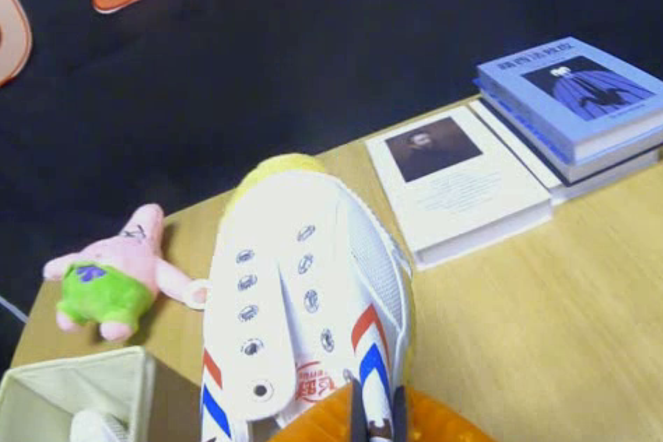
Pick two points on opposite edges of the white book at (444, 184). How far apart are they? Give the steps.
Actual size ≈ 16.7 cm
Endpoints: (391, 206), (516, 156)
Apparent size = √((516 − 391)² + (206 − 156)²) = 135 px
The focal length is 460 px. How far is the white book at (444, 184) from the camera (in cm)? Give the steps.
Depth = focal length × actual size / apparent size = 460 × 16.7 / 135 = 56.9 cm
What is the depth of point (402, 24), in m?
0.734
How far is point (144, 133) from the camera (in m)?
0.752
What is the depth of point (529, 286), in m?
0.419
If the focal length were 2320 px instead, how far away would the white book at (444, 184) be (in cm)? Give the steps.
Depth = focal length × actual size / apparent size = 2320 × 16.7 / 135 = 287.0 cm
